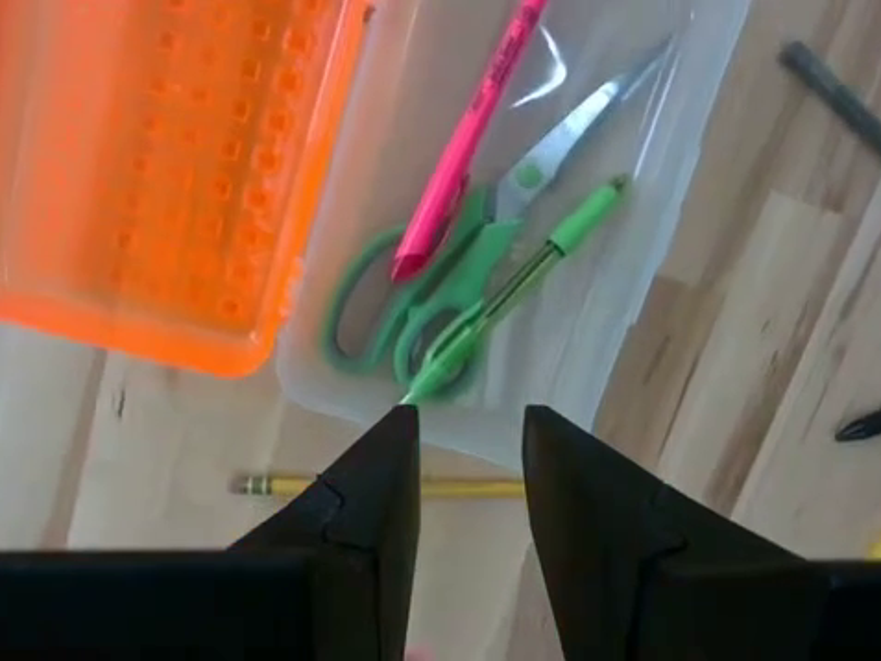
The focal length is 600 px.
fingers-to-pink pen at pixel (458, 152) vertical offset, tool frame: up: 0.042 m
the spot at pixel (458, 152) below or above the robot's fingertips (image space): above
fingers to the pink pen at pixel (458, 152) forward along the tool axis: 0.158 m
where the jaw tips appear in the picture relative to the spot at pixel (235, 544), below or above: above
